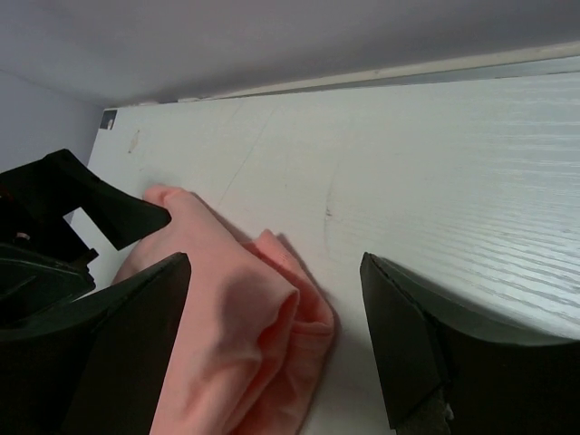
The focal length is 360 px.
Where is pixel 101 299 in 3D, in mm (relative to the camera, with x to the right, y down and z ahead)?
(-50, 20, 93)

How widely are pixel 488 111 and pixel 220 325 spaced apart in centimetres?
13.6

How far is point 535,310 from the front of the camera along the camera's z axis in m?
0.10

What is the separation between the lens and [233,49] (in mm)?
227

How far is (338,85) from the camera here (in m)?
0.19

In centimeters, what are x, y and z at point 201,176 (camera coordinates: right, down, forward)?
(-7.2, -3.8, 28.9)

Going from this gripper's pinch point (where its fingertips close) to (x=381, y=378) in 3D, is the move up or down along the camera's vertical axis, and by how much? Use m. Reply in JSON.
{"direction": "down", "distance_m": 0.037}

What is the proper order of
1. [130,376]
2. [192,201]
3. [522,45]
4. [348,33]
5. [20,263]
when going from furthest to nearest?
[192,201] → [20,263] → [348,33] → [522,45] → [130,376]

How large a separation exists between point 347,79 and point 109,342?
0.17 m

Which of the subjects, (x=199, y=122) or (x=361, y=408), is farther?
(x=199, y=122)

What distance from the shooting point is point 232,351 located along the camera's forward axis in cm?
14.7

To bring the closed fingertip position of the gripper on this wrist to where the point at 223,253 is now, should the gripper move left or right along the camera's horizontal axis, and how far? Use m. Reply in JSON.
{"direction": "left", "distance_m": 0.030}

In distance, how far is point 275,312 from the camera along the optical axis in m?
0.15

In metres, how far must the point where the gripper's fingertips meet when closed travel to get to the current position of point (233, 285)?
0.03

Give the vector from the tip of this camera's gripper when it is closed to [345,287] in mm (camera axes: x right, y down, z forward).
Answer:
(31, 12, 7)

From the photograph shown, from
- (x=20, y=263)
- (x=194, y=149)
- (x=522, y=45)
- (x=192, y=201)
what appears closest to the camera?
(x=522, y=45)

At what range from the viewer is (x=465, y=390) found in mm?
64

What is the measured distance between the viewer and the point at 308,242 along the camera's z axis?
0.590ft

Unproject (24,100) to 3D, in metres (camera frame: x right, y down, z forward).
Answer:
(-0.479, -0.221, 0.631)

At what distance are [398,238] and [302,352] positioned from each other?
2.50 inches

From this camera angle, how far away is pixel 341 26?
165 millimetres

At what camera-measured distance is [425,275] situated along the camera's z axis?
0.13 m

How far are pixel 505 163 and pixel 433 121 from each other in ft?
0.11

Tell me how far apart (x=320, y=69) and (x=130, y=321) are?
0.17 metres

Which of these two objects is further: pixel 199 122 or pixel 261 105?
pixel 199 122

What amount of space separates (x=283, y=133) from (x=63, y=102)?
64.3 centimetres

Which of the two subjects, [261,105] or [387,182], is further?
[261,105]
